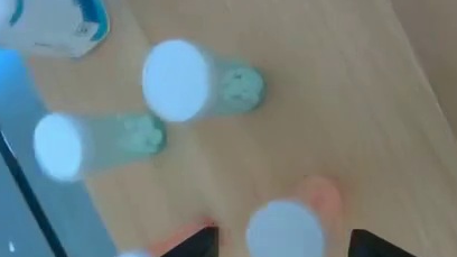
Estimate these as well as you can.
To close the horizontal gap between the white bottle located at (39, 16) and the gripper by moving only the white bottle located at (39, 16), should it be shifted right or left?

right

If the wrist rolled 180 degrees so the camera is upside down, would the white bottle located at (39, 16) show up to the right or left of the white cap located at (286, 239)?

right

